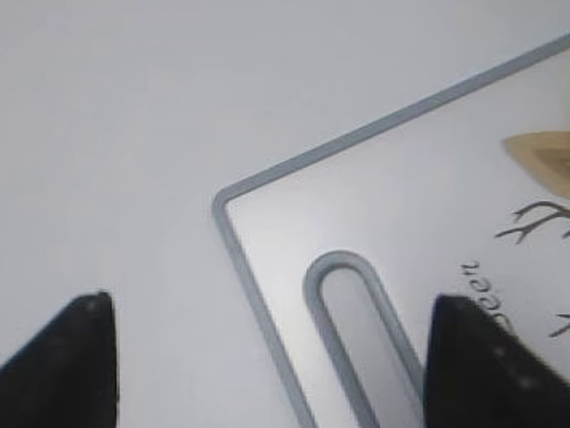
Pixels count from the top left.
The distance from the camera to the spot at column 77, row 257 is 441 mm.
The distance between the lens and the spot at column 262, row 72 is 450 mm.
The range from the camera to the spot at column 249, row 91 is 449 mm.
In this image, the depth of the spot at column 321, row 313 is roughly 413 mm.
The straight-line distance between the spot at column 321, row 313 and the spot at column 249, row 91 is 133 mm.
